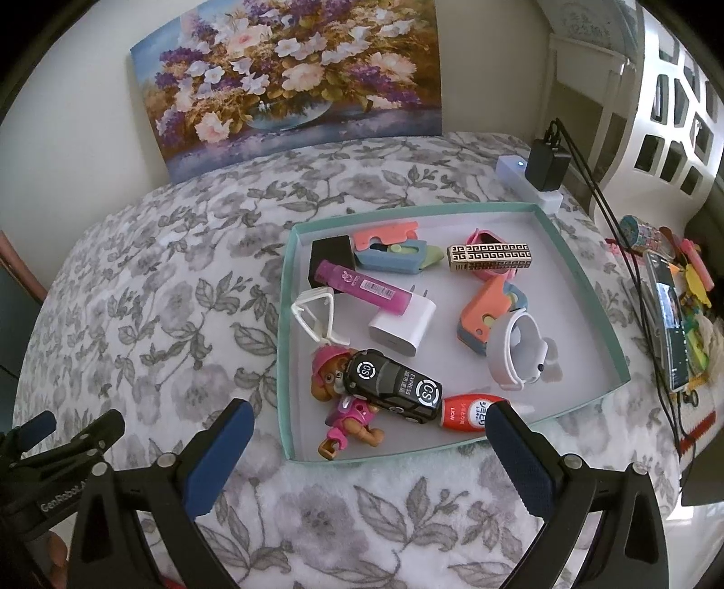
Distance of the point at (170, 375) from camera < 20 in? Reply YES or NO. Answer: YES
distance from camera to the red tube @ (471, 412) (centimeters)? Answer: 17.5 cm
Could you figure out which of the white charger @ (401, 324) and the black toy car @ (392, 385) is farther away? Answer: the white charger
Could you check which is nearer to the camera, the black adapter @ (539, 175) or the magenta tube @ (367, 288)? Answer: the magenta tube
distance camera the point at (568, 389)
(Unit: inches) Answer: 7.4 in
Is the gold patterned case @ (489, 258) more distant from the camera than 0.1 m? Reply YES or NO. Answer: YES
